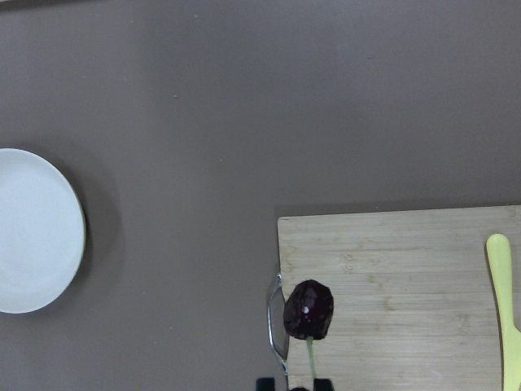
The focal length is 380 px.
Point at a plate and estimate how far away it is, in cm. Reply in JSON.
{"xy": [42, 223], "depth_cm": 46.7}
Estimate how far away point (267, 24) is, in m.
0.423
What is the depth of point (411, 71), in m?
0.402
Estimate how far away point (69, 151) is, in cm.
46.3
